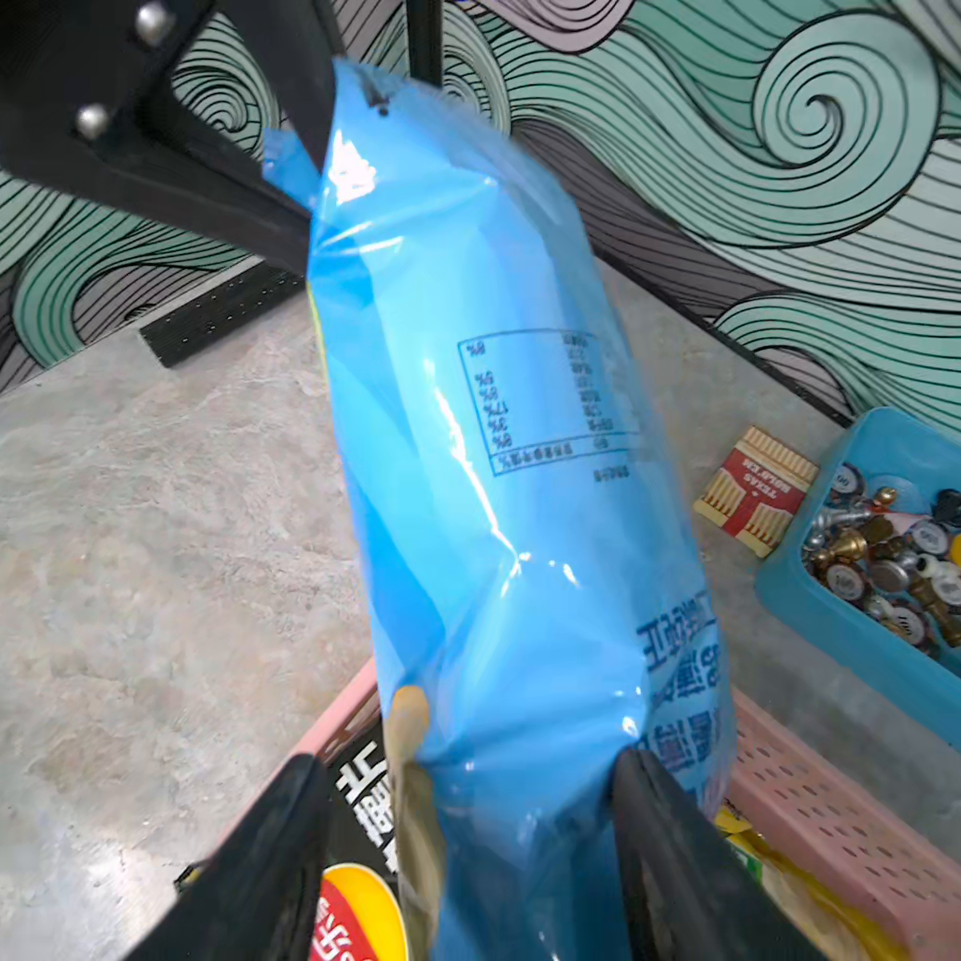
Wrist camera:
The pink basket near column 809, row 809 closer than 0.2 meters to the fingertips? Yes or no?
no
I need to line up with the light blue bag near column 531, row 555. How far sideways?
right 0.011 meters
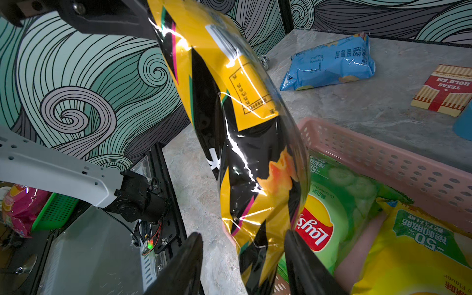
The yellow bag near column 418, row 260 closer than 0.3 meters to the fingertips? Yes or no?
yes
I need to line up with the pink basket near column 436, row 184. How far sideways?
right 0.270 meters
